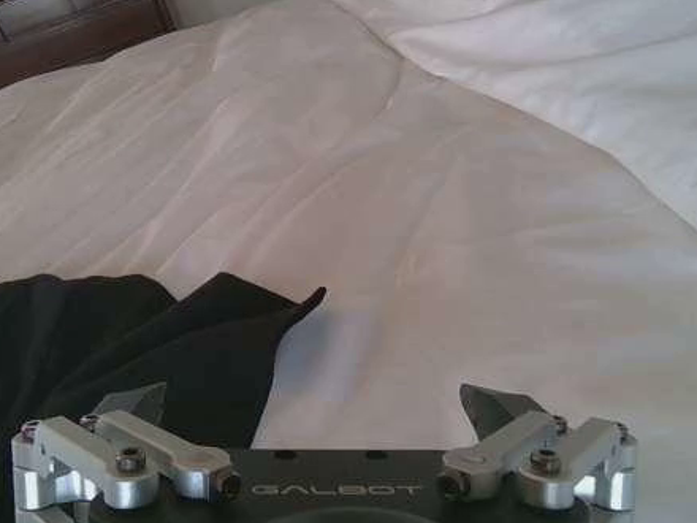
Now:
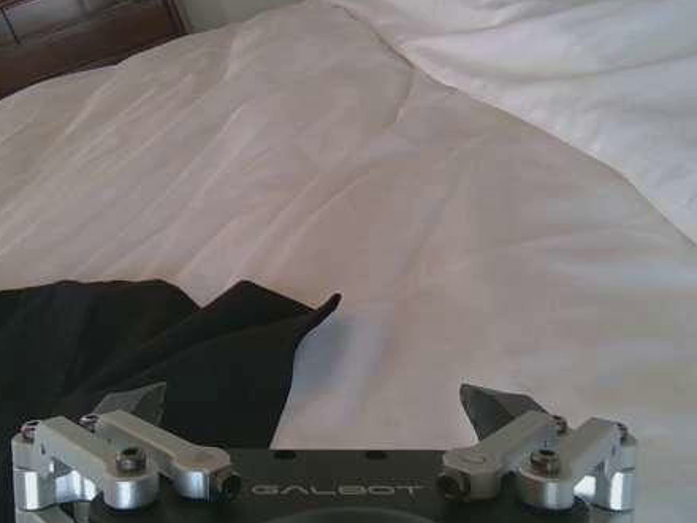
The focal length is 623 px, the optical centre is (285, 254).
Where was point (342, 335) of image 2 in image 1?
[326, 330]
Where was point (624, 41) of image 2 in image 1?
[620, 24]
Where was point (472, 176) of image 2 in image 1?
[463, 165]
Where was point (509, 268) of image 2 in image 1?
[502, 259]
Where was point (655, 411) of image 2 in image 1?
[659, 408]
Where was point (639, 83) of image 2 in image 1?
[636, 65]
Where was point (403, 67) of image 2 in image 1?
[392, 58]
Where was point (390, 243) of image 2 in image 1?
[378, 234]
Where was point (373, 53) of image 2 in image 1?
[362, 44]
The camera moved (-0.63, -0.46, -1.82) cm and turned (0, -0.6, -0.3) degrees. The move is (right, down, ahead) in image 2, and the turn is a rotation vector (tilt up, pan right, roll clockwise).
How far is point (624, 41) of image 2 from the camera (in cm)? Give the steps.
Match in image 1: (620, 24)
Lens distortion: small
Without the rotation = (620, 24) rotated by (0, 0.6, 0.3) degrees = (630, 24)
Disparity in y = 24 - 41 = -17 px
Pixels from centre = 24 - 254 = -230 px
Depth = (focal length × move down - pixels from centre × move ahead) / disparity = (623 × (-0.46) - (-230) × (-1.82)) / (-17) = (-286.58 - 418.6) / (-17) = -705.18 / (-17) = 41.5 cm
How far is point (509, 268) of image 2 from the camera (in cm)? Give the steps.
Match in image 1: (502, 259)
Lens distortion: small
Without the rotation = (502, 259) rotated by (0, 0.6, 0.3) degrees = (509, 260)
Disparity in y = 260 - 268 = -8 px, too small to triangulate
Depth by eye ≈ 33.7 cm
